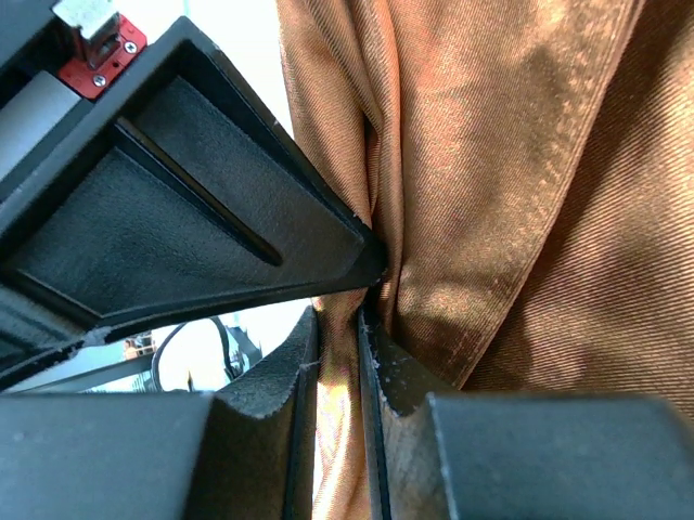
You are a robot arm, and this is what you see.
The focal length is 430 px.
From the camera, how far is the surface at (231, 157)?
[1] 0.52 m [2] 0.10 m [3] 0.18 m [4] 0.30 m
[2] 0.10 m
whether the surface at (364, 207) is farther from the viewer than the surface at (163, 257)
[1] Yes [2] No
[1] Yes
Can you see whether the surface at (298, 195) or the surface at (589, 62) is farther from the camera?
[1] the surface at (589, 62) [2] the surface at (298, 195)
[2] the surface at (298, 195)
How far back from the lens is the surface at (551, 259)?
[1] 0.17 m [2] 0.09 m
[2] 0.09 m
